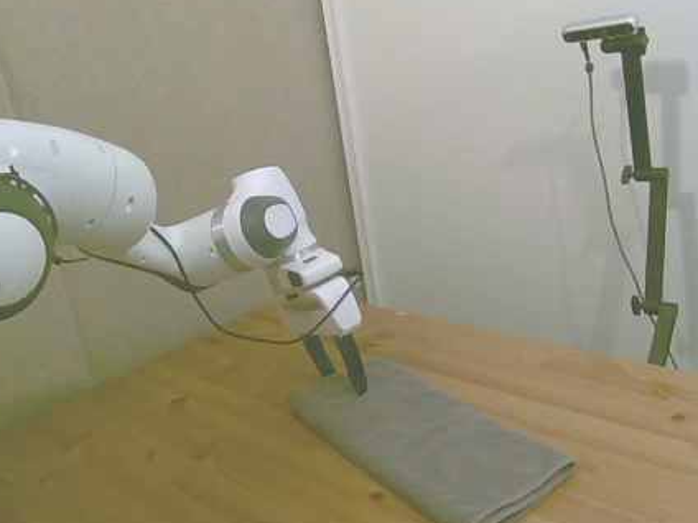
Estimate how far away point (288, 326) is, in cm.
101.8
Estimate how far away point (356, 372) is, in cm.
92.2
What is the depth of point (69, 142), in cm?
58.4
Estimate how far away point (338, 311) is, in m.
0.869
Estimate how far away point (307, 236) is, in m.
0.929
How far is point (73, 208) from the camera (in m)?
0.580
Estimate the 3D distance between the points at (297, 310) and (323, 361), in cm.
9.5
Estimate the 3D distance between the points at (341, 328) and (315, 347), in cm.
14.3
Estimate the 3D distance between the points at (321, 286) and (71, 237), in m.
0.345
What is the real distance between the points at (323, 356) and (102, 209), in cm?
48.0
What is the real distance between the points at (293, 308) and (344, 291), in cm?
13.6
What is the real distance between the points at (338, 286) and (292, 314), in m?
0.146
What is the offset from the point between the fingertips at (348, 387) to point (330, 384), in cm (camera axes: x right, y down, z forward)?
-3.0, 0.2, 2.8
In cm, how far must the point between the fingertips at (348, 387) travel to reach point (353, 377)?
5.8
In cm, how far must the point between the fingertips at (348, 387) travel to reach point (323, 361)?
5.9
